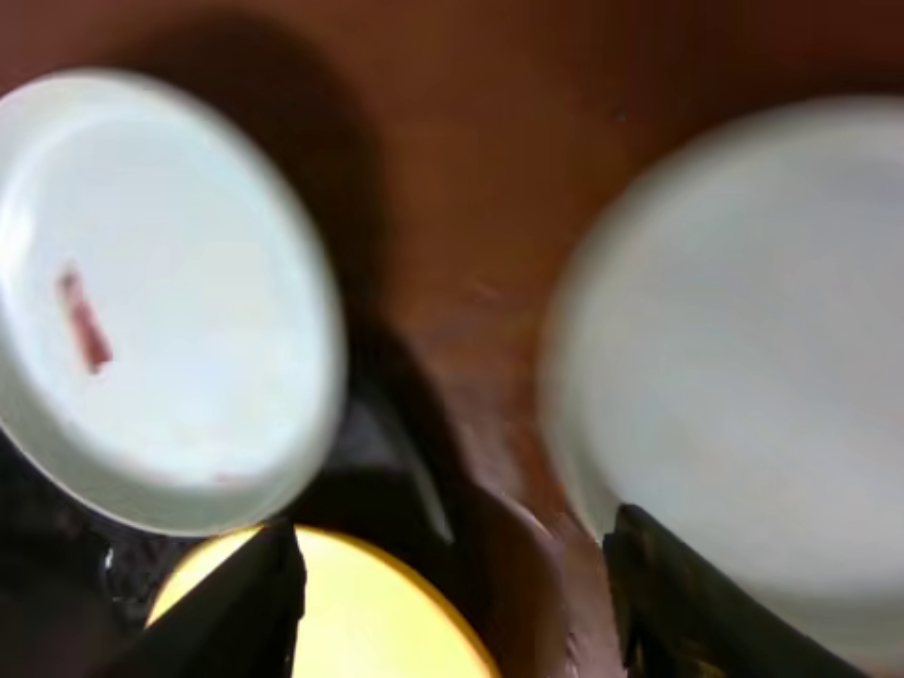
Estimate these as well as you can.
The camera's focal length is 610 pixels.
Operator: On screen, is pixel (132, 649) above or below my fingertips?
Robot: Below
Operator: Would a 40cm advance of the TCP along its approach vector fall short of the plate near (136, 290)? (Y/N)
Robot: N
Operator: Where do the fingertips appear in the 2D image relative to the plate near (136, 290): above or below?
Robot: Below
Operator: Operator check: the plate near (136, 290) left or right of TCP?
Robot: Left
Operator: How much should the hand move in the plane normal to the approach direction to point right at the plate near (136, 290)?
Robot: Left: 13.5cm / down: 2.2cm
